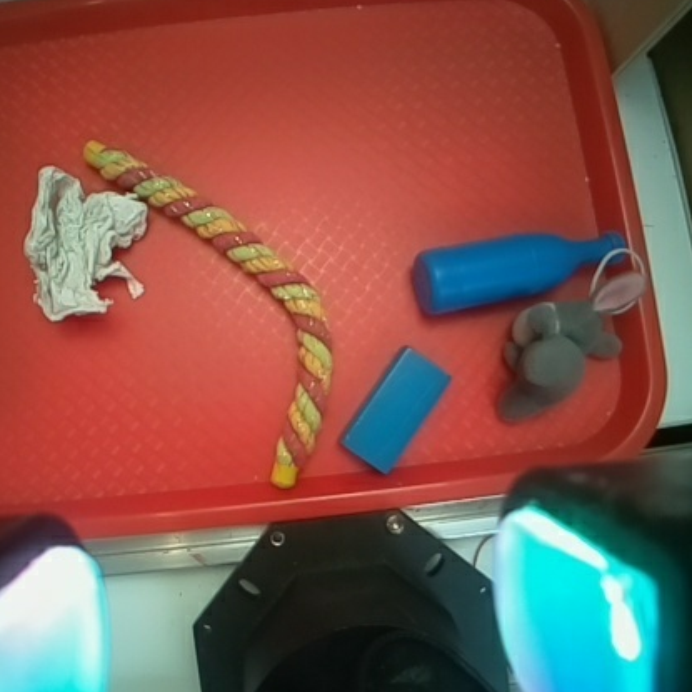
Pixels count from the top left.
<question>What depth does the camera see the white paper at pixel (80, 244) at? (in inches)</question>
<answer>Its depth is about 10.8 in.</answer>
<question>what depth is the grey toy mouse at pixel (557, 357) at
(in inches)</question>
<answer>Roughly 10.5 in.</answer>
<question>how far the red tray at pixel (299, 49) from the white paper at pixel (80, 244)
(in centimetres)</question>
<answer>roughly 16.4 cm</answer>
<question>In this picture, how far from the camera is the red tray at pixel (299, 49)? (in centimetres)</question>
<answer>Roughly 30.6 cm from the viewpoint.</answer>
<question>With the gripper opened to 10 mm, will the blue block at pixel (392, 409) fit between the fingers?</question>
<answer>no</answer>
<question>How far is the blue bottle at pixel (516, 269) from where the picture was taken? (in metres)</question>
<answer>It's roughly 0.275 m from the lens.</answer>
